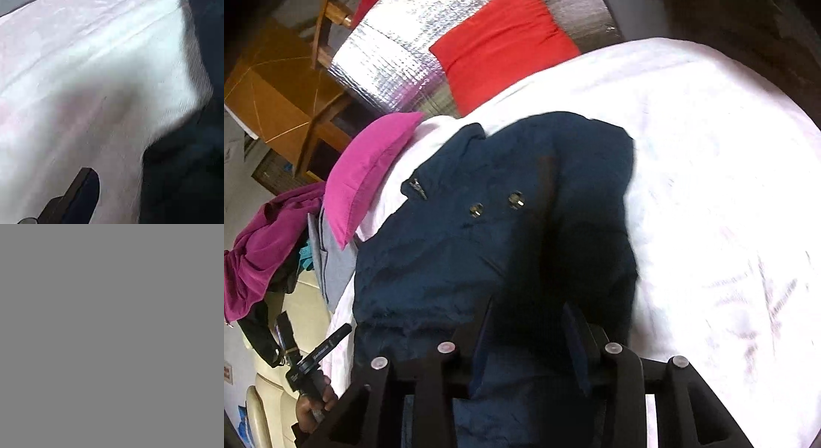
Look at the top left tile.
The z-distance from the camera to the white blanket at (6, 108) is 24.6 cm.
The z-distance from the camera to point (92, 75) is 24.2 cm.
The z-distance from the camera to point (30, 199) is 19.2 cm.
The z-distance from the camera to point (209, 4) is 19.2 cm.
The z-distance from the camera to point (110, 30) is 26.9 cm.
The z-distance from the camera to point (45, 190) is 19.2 cm.
